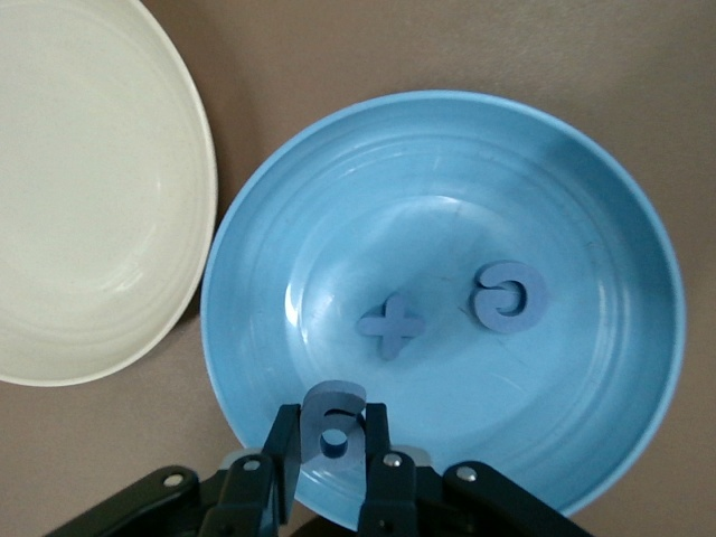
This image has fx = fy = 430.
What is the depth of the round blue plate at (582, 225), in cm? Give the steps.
Real span ≈ 19.2 cm
Edges: (214, 238), (685, 339)
Apparent span = sqrt((685 - 214)^2 + (339 - 238)^2) = 482 px
Depth = focal length * real span / apparent span = 430 * 19.2 / 482 = 17.1 cm
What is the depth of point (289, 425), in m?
0.141
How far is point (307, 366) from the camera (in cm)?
21.4
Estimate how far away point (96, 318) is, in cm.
22.5
